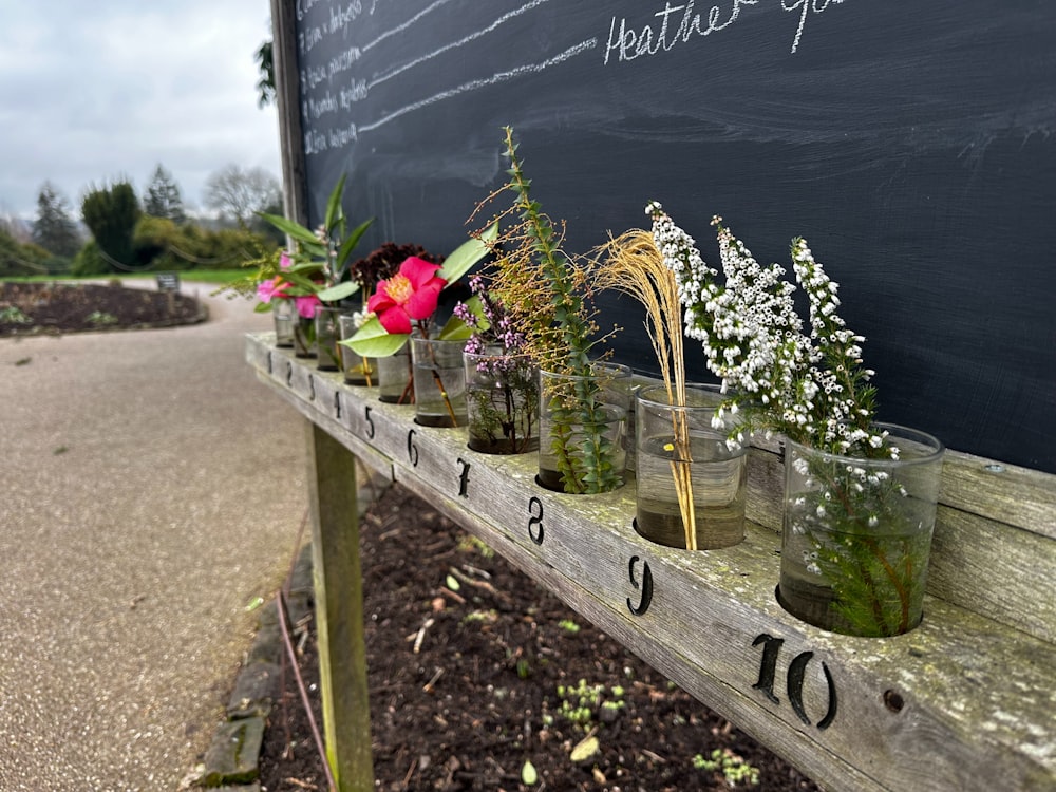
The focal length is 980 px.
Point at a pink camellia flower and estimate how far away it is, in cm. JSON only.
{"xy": [407, 295], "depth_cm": 105.6}
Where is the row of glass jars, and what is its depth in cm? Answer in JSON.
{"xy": [683, 469], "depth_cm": 71.6}
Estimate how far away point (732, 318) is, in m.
0.63
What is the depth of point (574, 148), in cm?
93.9
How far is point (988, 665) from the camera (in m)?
0.57
